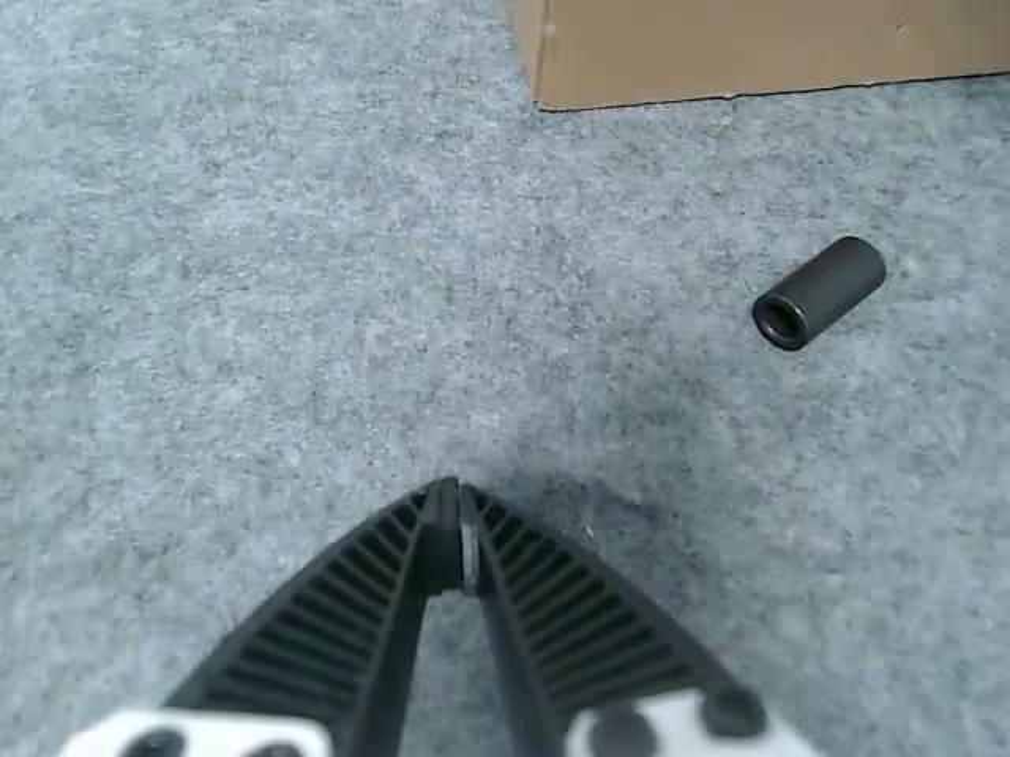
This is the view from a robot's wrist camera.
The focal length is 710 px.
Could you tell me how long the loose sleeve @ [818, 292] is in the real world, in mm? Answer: around 38mm
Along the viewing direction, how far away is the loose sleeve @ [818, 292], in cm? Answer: around 19.1cm
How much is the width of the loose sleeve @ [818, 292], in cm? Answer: around 1.7cm
